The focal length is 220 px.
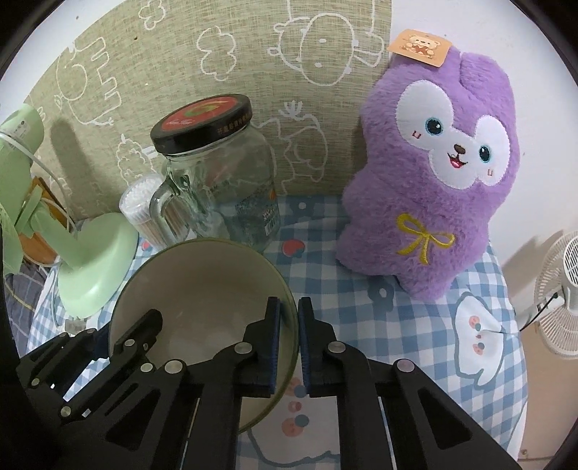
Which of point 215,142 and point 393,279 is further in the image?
point 393,279

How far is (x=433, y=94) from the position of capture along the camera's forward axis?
92 millimetres

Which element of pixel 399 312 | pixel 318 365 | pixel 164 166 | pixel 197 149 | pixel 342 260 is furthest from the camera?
pixel 342 260

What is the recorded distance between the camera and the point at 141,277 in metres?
0.133

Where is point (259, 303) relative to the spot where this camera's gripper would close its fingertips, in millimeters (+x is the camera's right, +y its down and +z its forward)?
(-20, 0, 13)

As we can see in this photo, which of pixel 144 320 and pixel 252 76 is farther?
pixel 252 76

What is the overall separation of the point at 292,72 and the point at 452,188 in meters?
0.153

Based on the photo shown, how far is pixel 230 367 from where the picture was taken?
0.218 feet

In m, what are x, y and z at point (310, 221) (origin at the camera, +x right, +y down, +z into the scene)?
(0.024, -0.028, 0.236)

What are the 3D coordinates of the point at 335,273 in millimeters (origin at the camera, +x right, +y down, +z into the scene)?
(43, 23, 199)

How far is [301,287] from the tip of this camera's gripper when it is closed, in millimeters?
67

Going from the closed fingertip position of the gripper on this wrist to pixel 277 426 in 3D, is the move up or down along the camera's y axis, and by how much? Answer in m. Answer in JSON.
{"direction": "down", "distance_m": 0.097}

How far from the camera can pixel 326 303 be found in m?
0.184

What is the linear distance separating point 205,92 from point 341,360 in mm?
224

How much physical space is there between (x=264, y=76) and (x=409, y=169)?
14.0 cm

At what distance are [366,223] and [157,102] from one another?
8.98 inches

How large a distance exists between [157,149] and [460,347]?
285 millimetres

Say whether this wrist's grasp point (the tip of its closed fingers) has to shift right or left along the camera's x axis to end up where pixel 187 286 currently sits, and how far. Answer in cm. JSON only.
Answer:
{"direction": "left", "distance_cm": 7.4}

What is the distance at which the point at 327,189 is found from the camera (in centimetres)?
24.8

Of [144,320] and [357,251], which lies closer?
[144,320]

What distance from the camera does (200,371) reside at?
68 millimetres

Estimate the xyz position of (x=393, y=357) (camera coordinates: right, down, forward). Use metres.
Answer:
(0.085, 0.087, 0.149)

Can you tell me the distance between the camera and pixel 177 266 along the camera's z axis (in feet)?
0.476

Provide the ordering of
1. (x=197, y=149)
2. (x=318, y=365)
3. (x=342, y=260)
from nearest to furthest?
(x=318, y=365) < (x=197, y=149) < (x=342, y=260)

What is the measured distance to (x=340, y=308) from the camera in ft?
0.588

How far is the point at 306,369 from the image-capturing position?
0.238 ft

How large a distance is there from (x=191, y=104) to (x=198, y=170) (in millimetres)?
65
